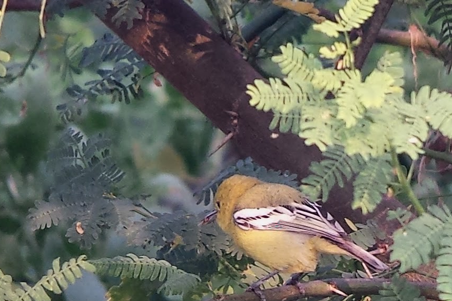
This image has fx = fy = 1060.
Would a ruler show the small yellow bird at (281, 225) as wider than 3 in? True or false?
False.
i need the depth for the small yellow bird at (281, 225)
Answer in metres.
0.691 m.
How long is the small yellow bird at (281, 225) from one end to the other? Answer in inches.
4.7 in.
